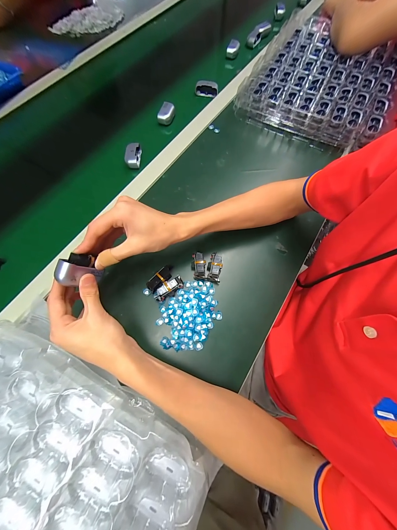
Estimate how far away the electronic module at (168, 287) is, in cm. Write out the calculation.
Edges: (153, 297), (182, 280)
Physical span ≈ 5.7 cm
Span in the image = √((182 - 153)² + (297 - 280)²) = 34 px
Focal length ≈ 190 px
Distance from the camera = focal length × physical span / span in the image = 190 × 5.7 / 34 = 31.9 cm
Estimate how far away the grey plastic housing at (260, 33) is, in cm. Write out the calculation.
Edges: (246, 46), (270, 23)
Physical span ≈ 10.6 cm
Span in the image = √((270 - 246)² + (46 - 23)²) = 33 px
Distance from the camera = focal length × physical span / span in the image = 190 × 10.6 / 33 = 61.0 cm
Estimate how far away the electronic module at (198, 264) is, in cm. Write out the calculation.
Edges: (197, 252), (197, 280)
Physical span ≈ 5.1 cm
Span in the image = 280 - 252 = 28 px
Distance from the camera = focal length × physical span / span in the image = 190 × 5.1 / 28 = 34.6 cm
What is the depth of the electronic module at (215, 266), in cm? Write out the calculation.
Edges: (217, 254), (211, 282)
Physical span ≈ 5.1 cm
Span in the image = √((217 - 211)² + (282 - 254)²) = 29 px
Distance from the camera = focal length × physical span / span in the image = 190 × 5.1 / 29 = 33.4 cm
